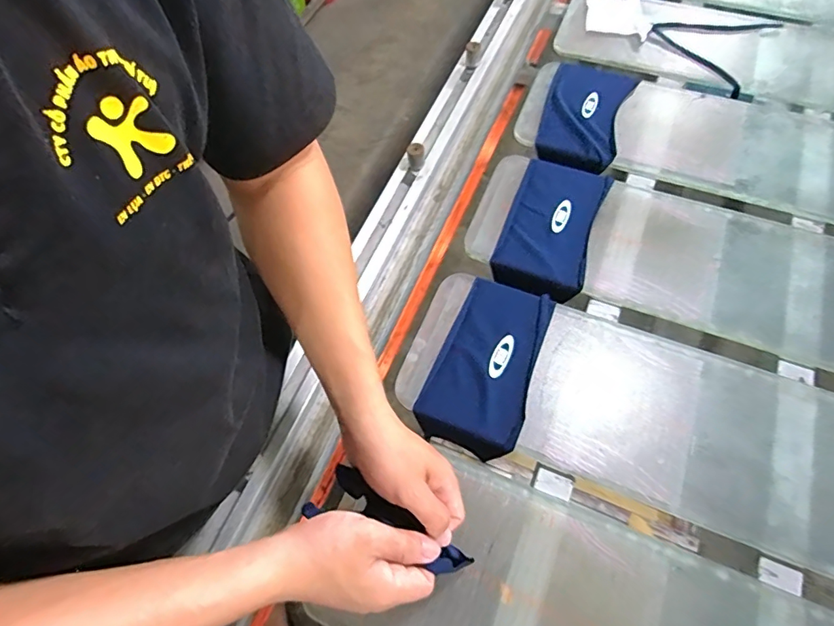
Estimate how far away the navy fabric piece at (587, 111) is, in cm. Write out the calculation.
Edges: (599, 68), (567, 166)
Actual size ≈ 16.9 cm
Size in the image = √((599 − 567)² + (166 − 68)²) = 103 px
Focal length ≈ 480 px
Distance from the camera = focal length × actual size / size in the image = 480 × 16.9 / 103 = 78.8 cm
